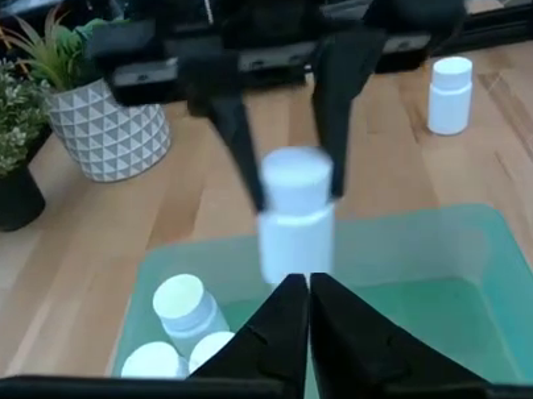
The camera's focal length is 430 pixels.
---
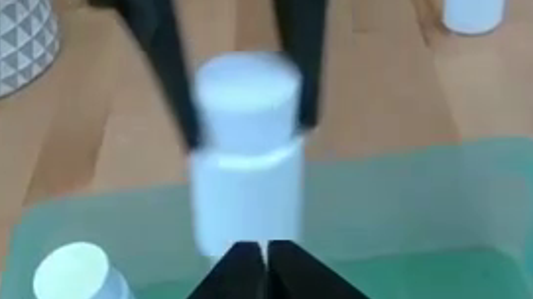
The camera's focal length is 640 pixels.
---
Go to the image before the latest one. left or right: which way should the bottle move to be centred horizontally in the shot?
right
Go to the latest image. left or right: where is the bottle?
left
